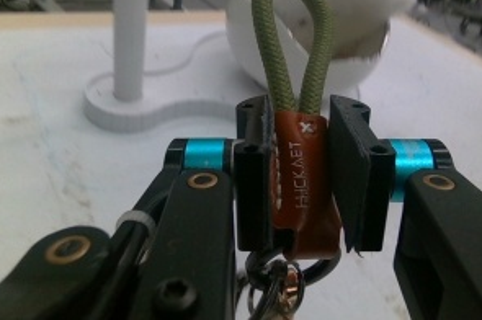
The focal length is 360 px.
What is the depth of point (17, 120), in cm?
23.1
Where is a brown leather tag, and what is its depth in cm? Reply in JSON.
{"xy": [304, 213], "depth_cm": 9.2}
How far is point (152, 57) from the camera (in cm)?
31.1
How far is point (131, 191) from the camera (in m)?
0.21
